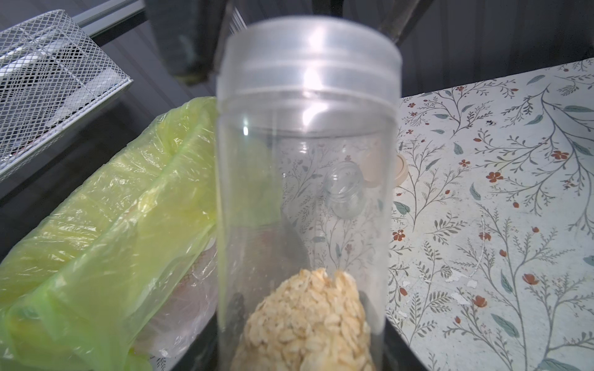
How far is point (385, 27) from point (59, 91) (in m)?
0.474

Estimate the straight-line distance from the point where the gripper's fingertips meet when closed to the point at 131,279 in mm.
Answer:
123

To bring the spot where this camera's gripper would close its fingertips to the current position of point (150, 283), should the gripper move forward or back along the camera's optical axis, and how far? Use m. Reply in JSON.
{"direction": "forward", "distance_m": 0.055}

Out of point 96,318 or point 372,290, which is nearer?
point 96,318

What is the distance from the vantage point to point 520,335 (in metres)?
0.212

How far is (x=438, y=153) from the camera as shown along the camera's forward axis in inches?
15.40

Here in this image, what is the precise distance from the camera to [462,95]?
1.474 feet

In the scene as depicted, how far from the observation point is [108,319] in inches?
5.51

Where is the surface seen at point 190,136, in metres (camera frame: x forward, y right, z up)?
(0.178, -0.091, 0.039)

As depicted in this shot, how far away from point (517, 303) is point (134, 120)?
2.295 ft

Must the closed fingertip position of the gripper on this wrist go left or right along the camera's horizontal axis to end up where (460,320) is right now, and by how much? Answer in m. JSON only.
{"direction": "right", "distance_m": 0.190}

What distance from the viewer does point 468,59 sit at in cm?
46.5

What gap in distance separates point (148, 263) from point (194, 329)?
94 mm

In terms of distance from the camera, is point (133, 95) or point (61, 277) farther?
point (133, 95)

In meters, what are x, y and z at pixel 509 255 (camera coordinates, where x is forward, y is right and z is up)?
(0.255, 0.261, -0.081)

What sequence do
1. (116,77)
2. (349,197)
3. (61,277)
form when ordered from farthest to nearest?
(116,77) > (61,277) > (349,197)

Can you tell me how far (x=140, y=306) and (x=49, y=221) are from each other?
22.5 centimetres

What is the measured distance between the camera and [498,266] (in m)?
0.253

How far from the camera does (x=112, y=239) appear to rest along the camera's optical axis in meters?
0.131

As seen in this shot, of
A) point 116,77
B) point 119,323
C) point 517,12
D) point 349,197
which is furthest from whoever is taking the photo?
point 517,12

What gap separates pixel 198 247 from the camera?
171 mm

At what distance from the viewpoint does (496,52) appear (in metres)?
0.437

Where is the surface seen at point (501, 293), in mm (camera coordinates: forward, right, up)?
(238, 234, -117)

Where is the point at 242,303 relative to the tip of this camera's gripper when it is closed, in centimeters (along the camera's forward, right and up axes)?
(-3.6, -1.6, 1.9)

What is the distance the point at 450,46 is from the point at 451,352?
1.784ft

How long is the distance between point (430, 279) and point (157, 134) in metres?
0.434

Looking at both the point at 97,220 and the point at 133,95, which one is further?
the point at 133,95
